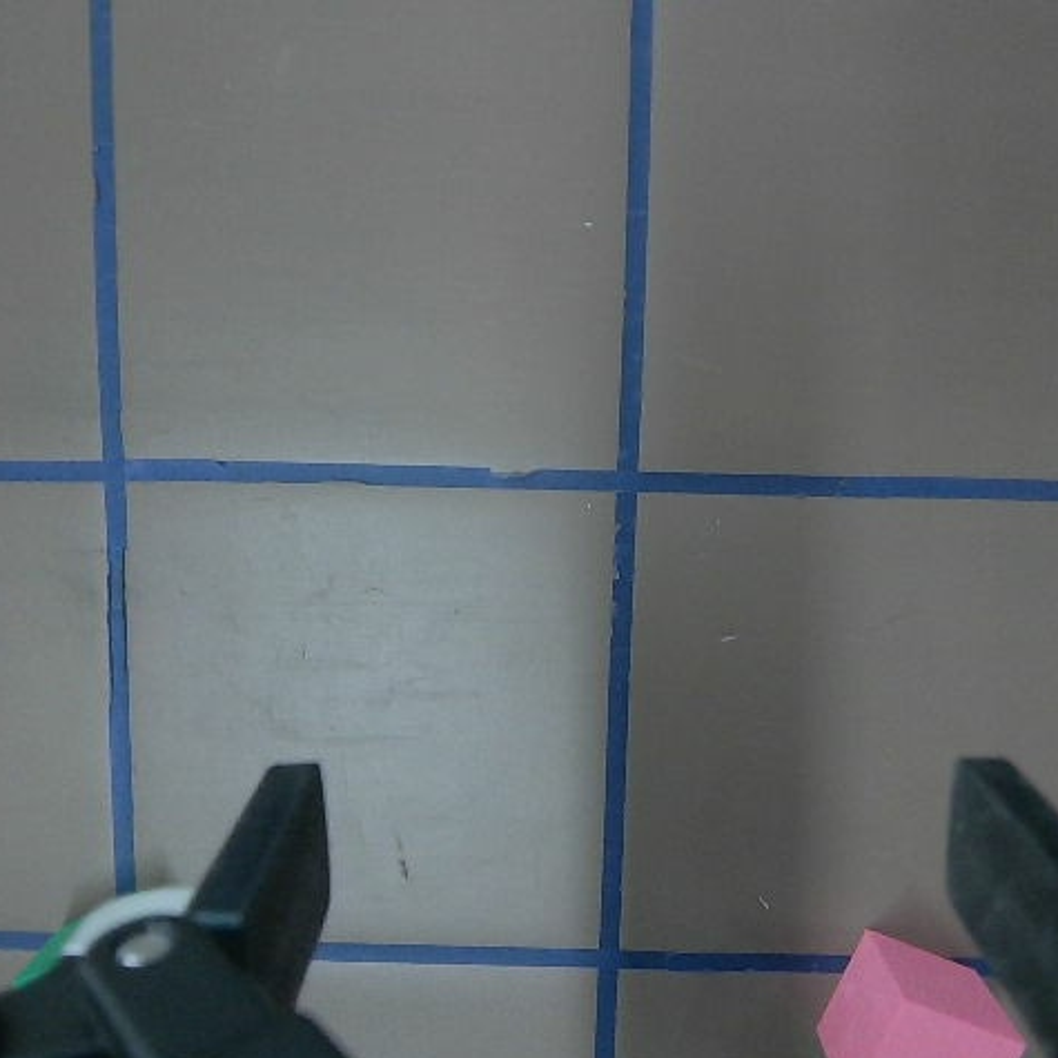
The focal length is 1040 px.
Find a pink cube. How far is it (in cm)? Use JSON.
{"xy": [907, 1007], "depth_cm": 44.7}
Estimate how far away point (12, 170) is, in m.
0.461
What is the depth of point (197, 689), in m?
0.493
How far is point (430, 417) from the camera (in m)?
0.475
